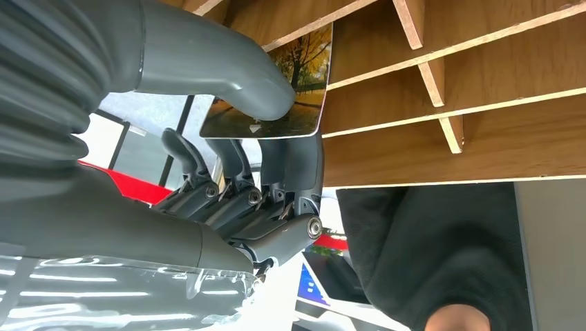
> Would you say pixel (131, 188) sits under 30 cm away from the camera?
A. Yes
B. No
B
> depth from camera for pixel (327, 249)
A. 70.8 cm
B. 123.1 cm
B
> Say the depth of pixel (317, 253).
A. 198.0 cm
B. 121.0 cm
B
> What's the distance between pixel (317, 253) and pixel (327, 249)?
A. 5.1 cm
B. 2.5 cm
A
